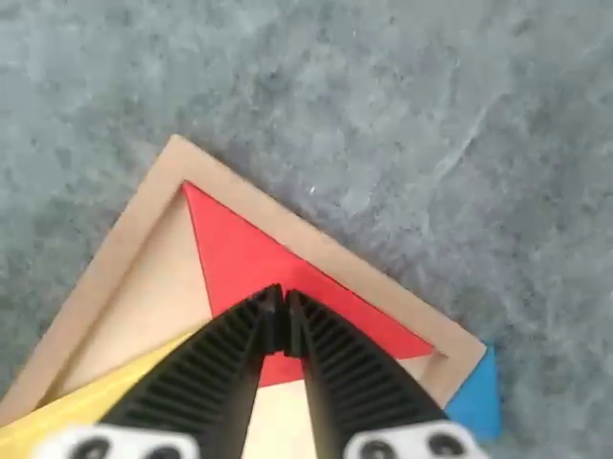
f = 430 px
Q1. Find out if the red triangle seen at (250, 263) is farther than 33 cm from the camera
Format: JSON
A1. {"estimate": false}

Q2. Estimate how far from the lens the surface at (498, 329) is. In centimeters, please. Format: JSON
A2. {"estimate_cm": 15.5}

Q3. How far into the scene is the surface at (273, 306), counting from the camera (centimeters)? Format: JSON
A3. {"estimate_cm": 11.5}

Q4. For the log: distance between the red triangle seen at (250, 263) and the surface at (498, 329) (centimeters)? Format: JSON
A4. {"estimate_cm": 9.1}

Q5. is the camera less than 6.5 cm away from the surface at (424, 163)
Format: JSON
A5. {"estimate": false}

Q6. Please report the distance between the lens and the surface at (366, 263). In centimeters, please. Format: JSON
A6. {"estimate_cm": 14.3}

